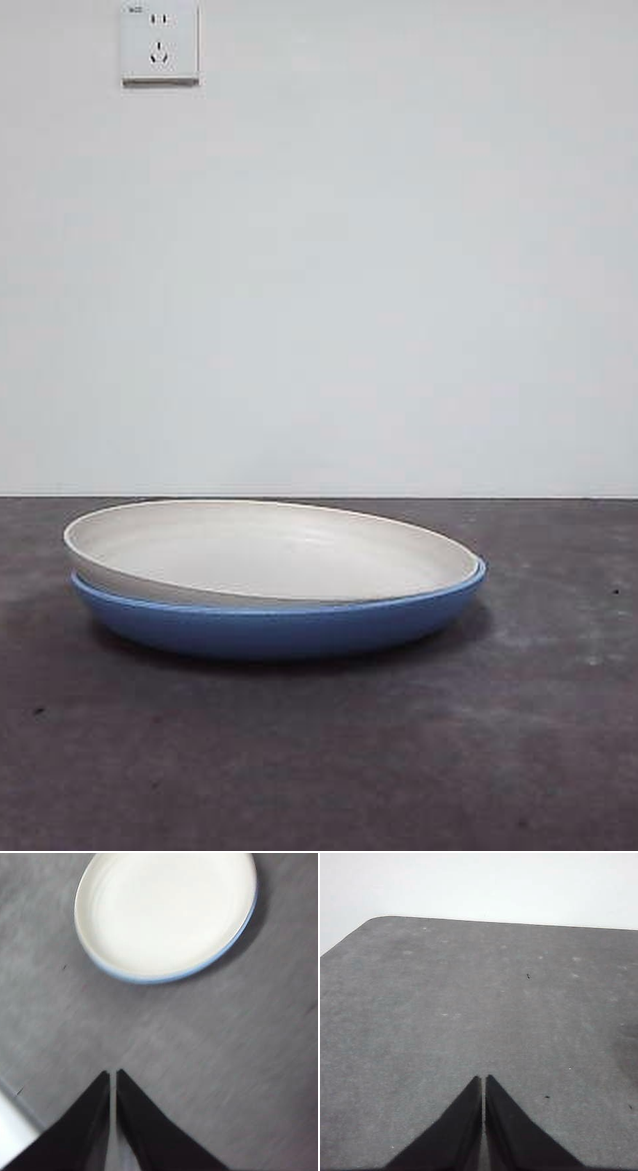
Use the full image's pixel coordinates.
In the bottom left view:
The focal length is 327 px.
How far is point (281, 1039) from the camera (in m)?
0.303
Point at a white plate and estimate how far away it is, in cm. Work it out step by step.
Pixel: (165, 899)
Opposite edges: (74, 906), (255, 906)
Span in the image = 255 − 74 = 181 px
Real span ≈ 20.7 cm
Distance = focal length × real span / span in the image = 327 × 20.7 / 181 = 37.4 cm
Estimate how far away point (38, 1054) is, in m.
0.388
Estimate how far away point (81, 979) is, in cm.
40.8
